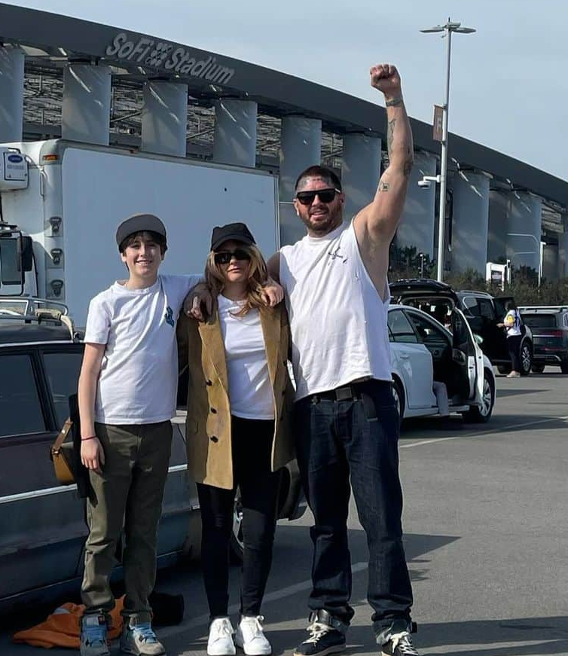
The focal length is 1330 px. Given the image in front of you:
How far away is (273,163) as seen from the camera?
69.9 metres

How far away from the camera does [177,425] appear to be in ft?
23.8

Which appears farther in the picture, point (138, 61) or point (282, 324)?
point (138, 61)

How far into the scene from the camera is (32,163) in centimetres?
1663

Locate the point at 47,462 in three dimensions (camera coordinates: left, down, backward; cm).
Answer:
(110, 63, -614)

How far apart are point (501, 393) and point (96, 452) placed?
19.8 m

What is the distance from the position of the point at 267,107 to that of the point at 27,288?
42294 millimetres

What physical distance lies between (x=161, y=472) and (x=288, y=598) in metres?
1.52

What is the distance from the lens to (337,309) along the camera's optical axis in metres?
5.57

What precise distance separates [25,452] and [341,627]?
1628mm

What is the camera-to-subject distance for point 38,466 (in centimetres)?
608

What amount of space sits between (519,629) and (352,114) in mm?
55566

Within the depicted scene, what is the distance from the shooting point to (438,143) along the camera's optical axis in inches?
2711

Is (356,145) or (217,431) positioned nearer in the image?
(217,431)

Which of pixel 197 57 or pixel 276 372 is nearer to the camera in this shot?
pixel 276 372

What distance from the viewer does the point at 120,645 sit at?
5.83m

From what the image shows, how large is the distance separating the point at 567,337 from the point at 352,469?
2839 cm

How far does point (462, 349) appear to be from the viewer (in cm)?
1695

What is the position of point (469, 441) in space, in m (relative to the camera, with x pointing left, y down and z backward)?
(-2.12, 1.30, -15.23)

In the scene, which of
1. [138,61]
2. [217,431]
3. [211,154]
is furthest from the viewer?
[211,154]

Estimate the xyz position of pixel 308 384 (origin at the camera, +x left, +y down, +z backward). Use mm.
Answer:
(-103, 239, -5612)

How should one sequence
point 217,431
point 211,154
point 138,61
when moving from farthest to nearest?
point 211,154 > point 138,61 > point 217,431

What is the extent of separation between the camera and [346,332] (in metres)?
5.57
